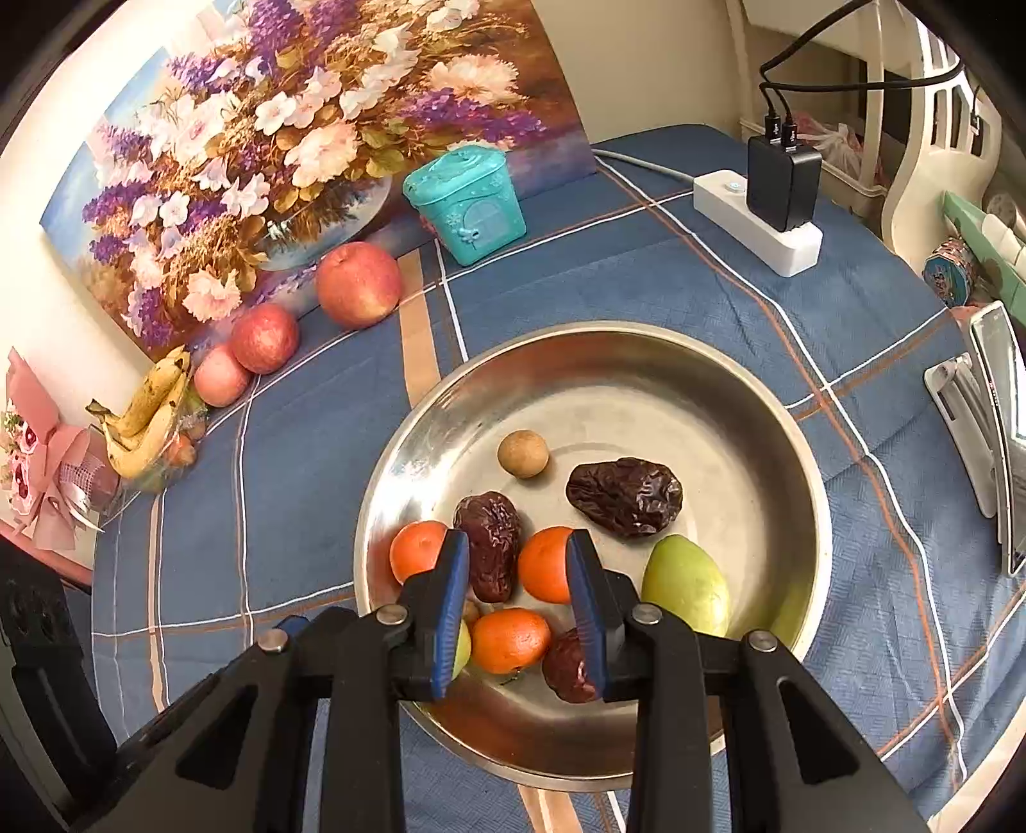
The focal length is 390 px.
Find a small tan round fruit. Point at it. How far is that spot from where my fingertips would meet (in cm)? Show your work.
Where the fingertips would meet: at (514, 548), depth ≈ 12.9 cm
Small tan round fruit: at (523, 453), depth ≈ 20.6 cm
Ahead = object depth - fingertip depth = 20.6 - 12.9 = 7.7 cm
Right of the fingertips ≈ 0.5 cm
Down from the fingertips ≈ -2.9 cm
Distance = sqrt(ahead^2 + right^2 + down^2) = sqrt(7.7^2 + 0.5^2 + (-2.9)^2) = 8.2 cm
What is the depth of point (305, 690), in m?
0.06
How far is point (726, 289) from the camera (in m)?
0.22
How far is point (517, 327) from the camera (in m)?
0.26
